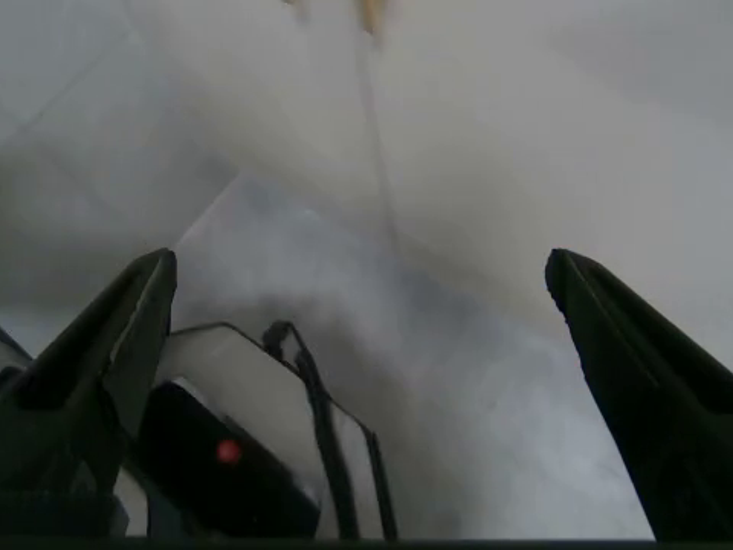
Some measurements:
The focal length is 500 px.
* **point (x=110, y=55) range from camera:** 68.2 cm
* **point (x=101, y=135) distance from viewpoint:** 72.6 cm
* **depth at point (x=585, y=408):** 67.9 cm
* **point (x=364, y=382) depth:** 79.3 cm
